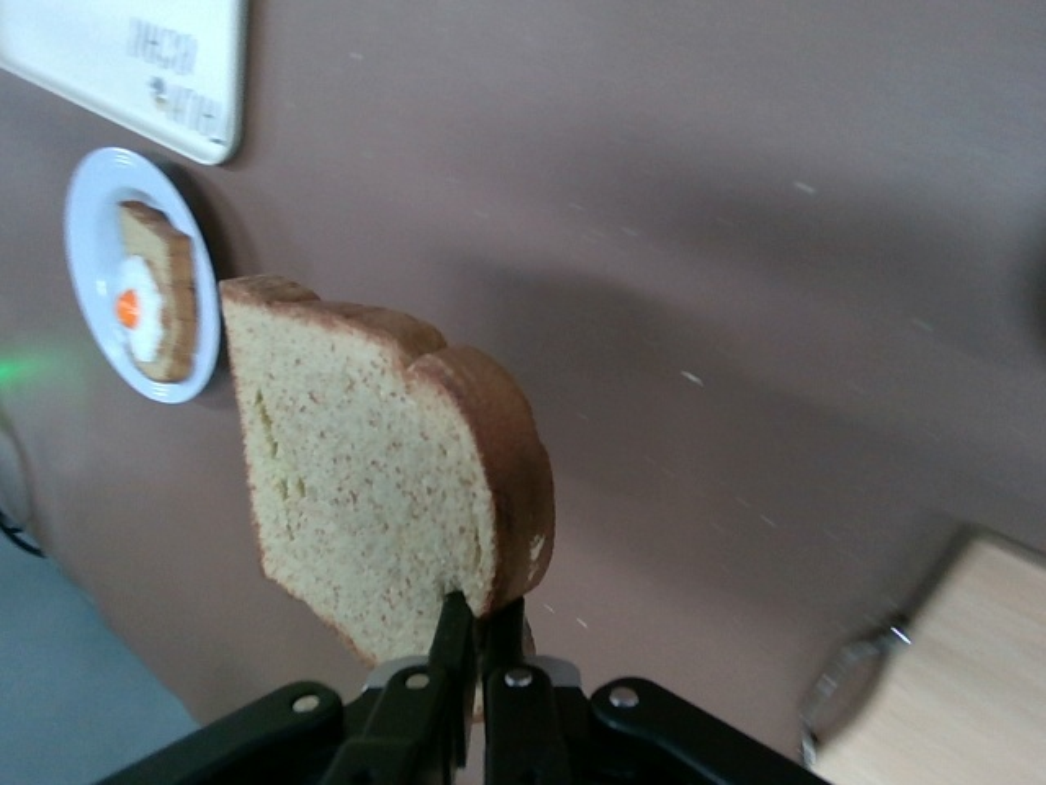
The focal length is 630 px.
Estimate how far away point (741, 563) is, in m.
0.355
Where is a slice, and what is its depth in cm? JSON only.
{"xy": [401, 473], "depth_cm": 16.2}
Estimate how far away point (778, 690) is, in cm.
36.5
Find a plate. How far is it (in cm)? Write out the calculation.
Location: (115, 175)
Endpoints: (111, 148), (174, 402)
Apparent size = √((174 − 111)² + (402 − 148)²) = 262 px
Actual size ≈ 21.5 cm
Depth = focal length × actual size / apparent size = 630 × 21.5 / 262 = 51.7 cm
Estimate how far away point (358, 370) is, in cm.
16.3
